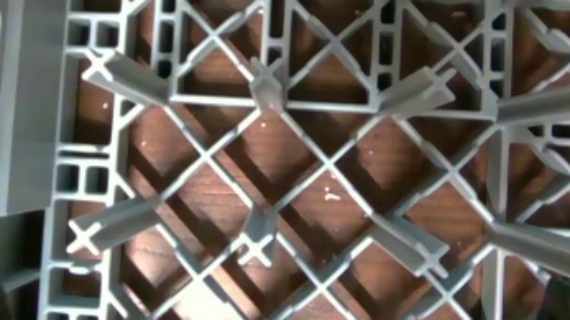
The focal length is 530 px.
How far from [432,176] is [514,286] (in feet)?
0.22

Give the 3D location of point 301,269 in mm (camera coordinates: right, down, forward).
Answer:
(8, 52, 259)

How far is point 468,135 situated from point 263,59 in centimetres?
10.2

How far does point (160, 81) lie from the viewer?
0.751 feet

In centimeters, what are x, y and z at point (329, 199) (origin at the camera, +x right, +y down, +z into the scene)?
(2.1, 1.9, 26.0)

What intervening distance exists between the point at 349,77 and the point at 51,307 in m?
0.17

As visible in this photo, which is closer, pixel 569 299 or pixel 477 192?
pixel 569 299

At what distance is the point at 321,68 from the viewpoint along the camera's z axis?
0.826 feet

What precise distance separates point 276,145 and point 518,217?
0.381 feet

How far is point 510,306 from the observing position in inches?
10.18

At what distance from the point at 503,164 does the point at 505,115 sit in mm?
24

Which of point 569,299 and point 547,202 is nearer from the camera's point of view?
point 569,299

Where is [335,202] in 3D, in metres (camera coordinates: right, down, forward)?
(0.024, 0.020, 0.260)

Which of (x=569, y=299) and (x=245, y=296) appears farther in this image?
(x=245, y=296)

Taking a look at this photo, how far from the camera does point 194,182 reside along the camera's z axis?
0.26 metres

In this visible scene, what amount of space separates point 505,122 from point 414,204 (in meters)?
0.05

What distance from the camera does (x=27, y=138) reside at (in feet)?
0.71

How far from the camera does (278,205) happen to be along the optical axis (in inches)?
9.63

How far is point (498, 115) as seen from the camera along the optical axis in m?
0.24

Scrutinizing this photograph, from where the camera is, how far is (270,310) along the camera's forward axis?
26.0cm

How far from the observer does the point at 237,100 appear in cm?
24.2
